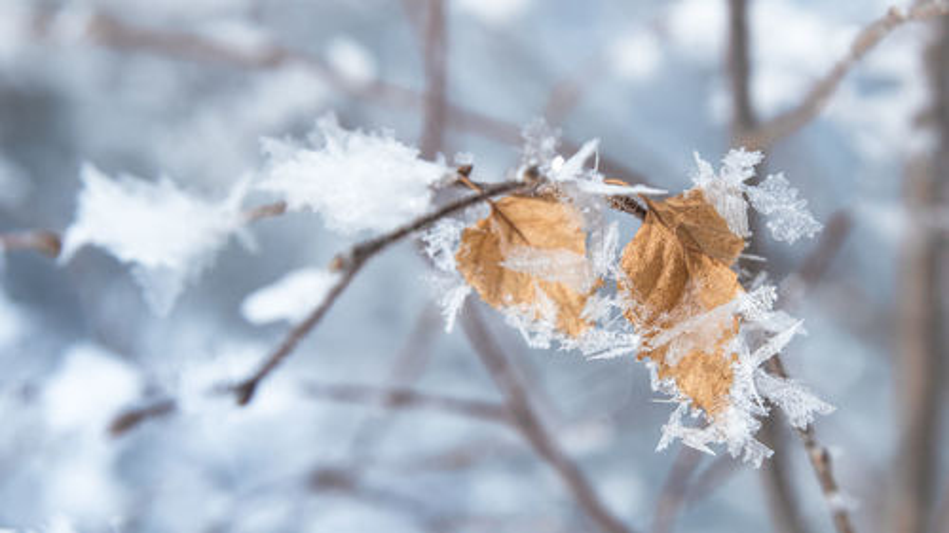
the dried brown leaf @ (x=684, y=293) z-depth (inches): 6.7
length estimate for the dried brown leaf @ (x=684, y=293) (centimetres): 3.5
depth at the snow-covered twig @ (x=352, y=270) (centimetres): 15.8
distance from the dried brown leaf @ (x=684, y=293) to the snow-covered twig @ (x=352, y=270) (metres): 0.055
